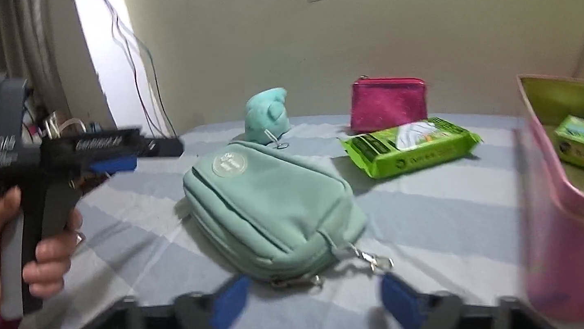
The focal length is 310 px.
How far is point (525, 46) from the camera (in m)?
0.303
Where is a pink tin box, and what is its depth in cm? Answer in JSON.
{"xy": [564, 246], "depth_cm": 10.0}
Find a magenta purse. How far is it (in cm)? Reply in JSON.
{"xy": [386, 104], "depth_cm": 36.9}
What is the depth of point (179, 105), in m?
0.721
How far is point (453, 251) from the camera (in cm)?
18.2
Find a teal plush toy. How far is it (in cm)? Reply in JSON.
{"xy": [265, 116], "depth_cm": 41.5}
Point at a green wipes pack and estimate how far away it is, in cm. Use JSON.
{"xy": [409, 147], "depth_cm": 26.9}
